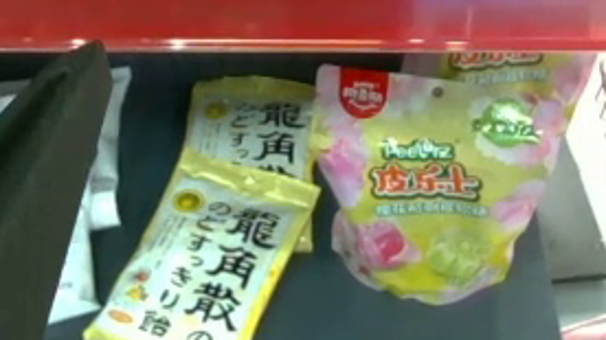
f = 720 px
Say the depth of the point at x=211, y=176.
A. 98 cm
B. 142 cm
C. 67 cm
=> C
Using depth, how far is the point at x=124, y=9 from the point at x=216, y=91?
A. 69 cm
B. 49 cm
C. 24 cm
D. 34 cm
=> B
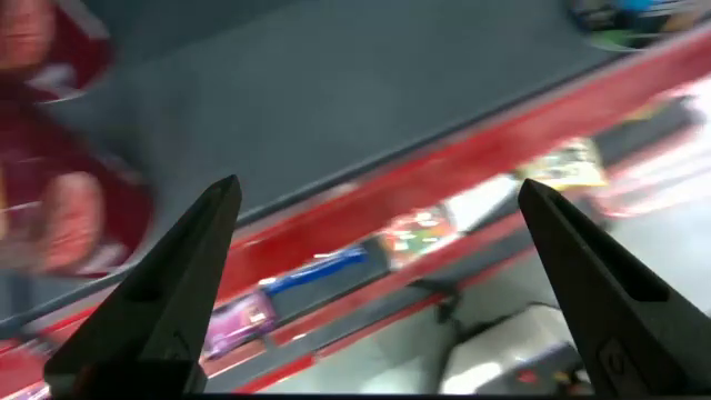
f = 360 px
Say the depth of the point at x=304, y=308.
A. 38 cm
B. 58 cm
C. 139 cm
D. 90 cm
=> B
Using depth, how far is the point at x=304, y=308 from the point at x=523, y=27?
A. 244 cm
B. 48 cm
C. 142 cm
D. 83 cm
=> B
